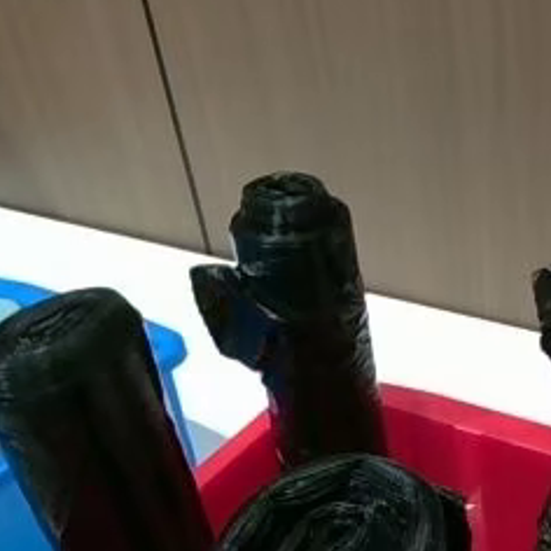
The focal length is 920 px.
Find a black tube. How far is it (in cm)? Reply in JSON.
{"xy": [66, 374], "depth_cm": 21.4}
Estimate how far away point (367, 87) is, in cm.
48.9
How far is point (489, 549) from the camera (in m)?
0.353
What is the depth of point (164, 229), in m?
0.653
